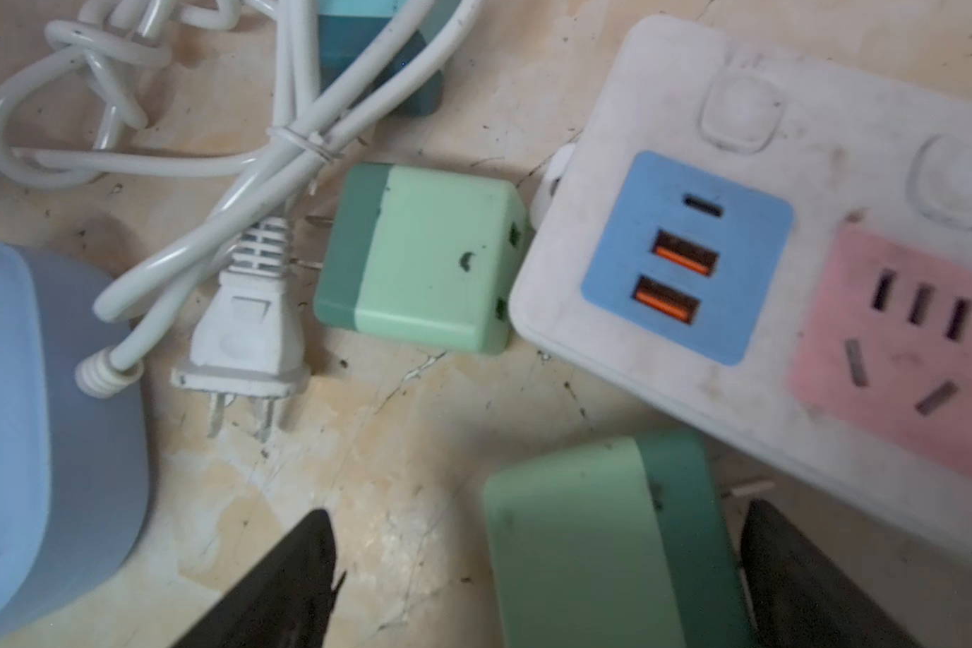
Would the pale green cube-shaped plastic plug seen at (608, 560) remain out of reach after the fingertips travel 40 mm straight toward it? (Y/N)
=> N.
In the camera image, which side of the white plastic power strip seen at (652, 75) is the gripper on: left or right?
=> Left.
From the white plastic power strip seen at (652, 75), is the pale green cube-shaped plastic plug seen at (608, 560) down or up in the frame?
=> Down.
